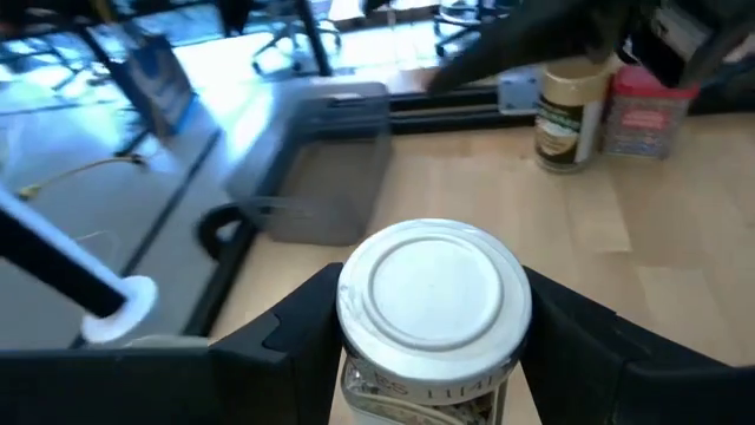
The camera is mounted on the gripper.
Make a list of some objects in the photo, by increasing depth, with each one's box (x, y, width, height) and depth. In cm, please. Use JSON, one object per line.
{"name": "red lidded container", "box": [603, 66, 97, 92], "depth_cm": 36.9}
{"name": "gray plastic bin", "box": [239, 83, 153, 163], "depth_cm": 51.0}

